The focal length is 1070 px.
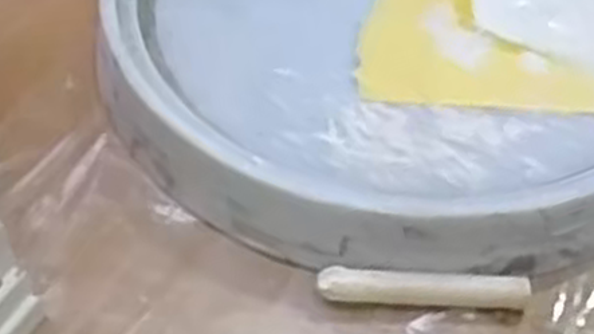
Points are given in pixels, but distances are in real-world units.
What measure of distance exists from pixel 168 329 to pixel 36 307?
0.167 feet

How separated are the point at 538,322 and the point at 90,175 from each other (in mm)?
197

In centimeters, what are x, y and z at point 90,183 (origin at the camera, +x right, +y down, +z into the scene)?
(-8.6, 0.7, 46.2)

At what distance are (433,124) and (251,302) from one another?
4.38 inches

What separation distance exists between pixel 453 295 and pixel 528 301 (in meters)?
0.032

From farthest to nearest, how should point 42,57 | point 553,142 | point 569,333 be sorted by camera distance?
1. point 42,57
2. point 553,142
3. point 569,333

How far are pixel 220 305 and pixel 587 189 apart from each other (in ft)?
0.497

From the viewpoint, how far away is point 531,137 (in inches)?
18.02

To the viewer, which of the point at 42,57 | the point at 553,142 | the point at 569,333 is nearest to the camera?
the point at 569,333

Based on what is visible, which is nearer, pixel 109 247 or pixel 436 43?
pixel 109 247

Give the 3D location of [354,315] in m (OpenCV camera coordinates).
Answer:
(0.023, 0.058, 0.419)

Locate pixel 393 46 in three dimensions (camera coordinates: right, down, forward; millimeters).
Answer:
(45, -56, 493)

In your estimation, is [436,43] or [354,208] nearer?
[354,208]

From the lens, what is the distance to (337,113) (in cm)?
46.4

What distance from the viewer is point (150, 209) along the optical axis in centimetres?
45.5

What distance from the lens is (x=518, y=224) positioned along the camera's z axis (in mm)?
411

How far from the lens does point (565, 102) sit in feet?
1.544

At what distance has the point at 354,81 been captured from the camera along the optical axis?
0.477m

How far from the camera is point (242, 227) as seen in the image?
1.441 feet

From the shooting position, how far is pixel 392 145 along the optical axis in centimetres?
45.2

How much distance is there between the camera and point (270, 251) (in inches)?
17.35

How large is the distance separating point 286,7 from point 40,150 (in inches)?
5.20
